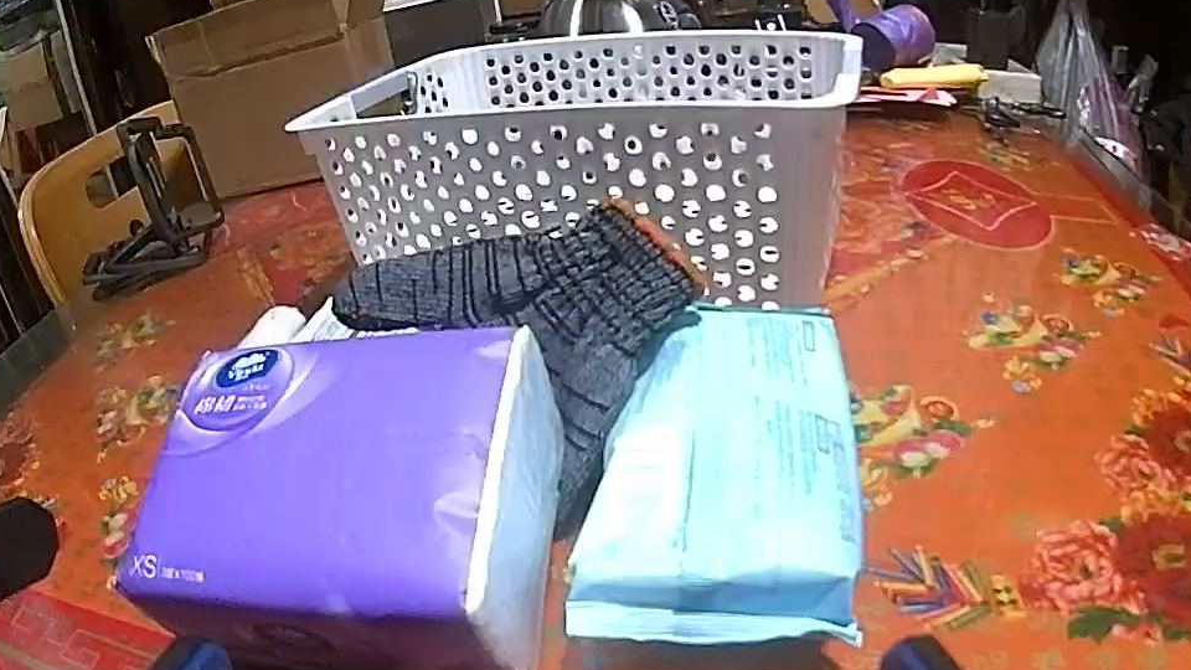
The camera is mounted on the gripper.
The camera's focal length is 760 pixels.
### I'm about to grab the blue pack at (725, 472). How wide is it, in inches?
I'd put it at 3.3 inches.

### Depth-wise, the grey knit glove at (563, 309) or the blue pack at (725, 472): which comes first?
The blue pack sits closer.

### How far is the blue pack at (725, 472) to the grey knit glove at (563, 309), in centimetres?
My estimate is 9.6 centimetres.

